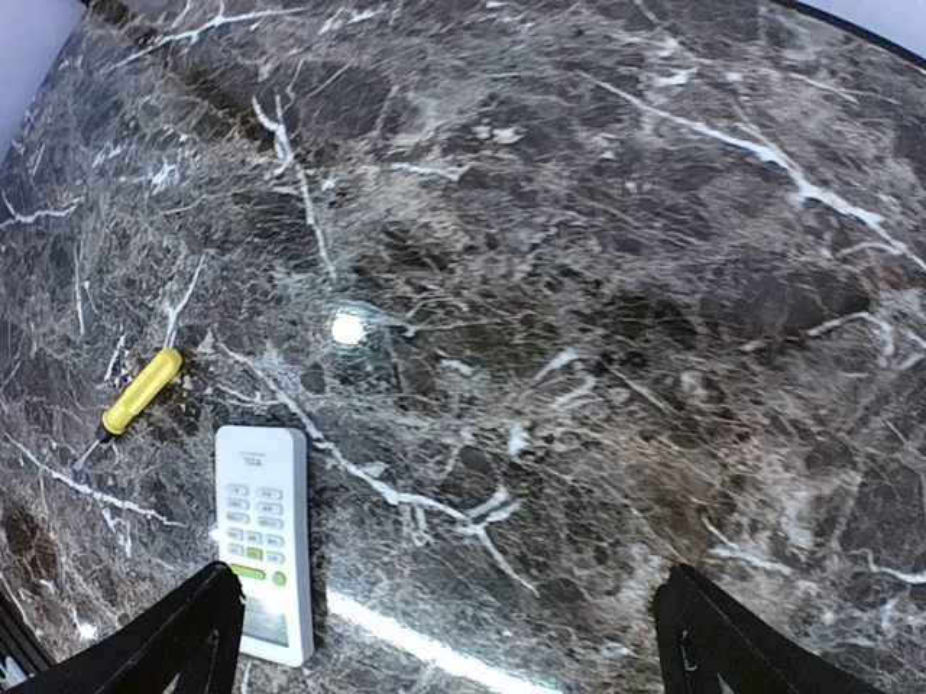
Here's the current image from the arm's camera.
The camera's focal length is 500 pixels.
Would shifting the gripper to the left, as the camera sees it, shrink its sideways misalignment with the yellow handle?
yes
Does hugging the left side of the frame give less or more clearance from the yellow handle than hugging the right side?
less
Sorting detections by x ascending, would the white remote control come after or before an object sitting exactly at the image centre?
before
